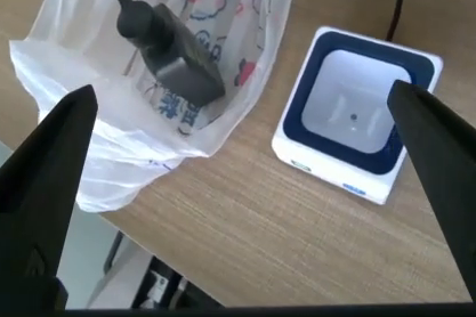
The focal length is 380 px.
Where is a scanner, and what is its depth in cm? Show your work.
Pixel: (361, 111)
Opposite edges: (324, 179), (383, 41)
Apparent size = sqrt((383 - 324)**2 + (179 - 41)**2) = 150 px
Actual size ~ 11.7 cm
Distance from the camera = focal length * actual size / apparent size = 380 * 11.7 / 150 = 29.6 cm
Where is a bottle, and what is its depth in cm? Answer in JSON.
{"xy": [171, 55], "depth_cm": 30.3}
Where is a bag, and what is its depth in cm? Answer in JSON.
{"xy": [109, 139], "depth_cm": 31.3}
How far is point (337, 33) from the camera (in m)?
0.29
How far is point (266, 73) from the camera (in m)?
0.35
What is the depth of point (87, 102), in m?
0.11
